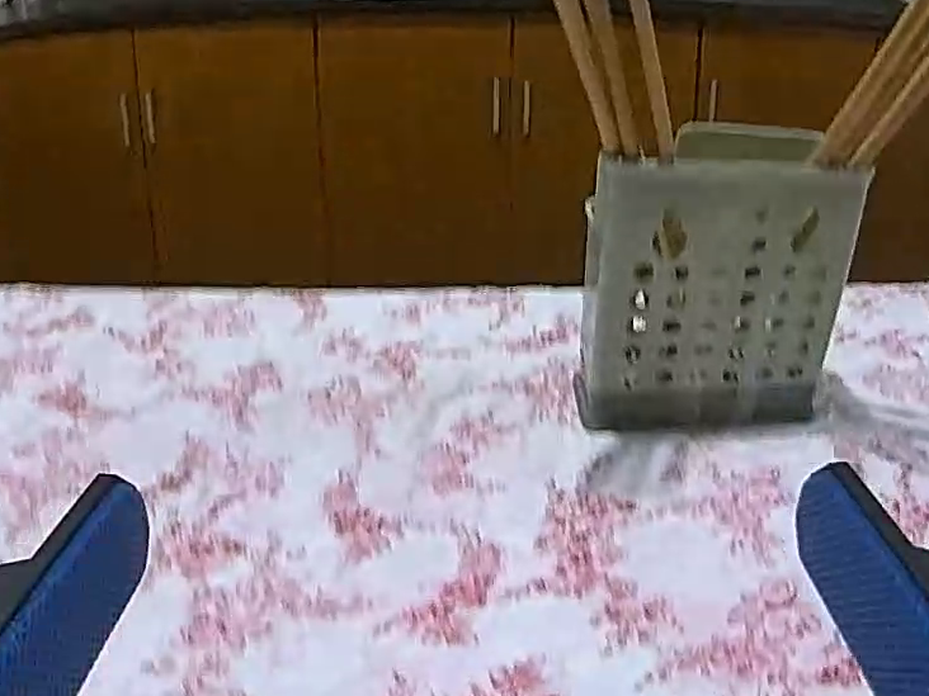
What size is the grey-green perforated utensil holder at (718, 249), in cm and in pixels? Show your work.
Real span ≈ 15.5 cm
Edge pixels: (713, 424), (735, 126)
Apparent span = sqrt((735 - 713)^2 + (424 - 126)^2) = 299 px
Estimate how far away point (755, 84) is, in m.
1.518
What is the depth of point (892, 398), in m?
0.406
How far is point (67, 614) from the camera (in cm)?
8.3
